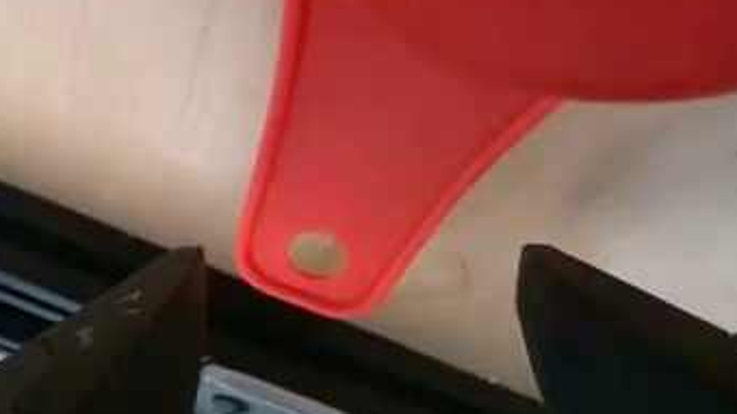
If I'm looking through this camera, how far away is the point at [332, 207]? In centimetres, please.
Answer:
12.3 cm
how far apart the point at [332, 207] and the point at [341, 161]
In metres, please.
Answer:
0.012 m
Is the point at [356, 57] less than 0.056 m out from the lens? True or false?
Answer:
false
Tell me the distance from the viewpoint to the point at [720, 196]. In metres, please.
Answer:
0.118 m
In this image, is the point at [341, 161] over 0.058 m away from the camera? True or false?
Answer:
true
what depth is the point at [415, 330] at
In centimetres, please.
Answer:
17.8 cm
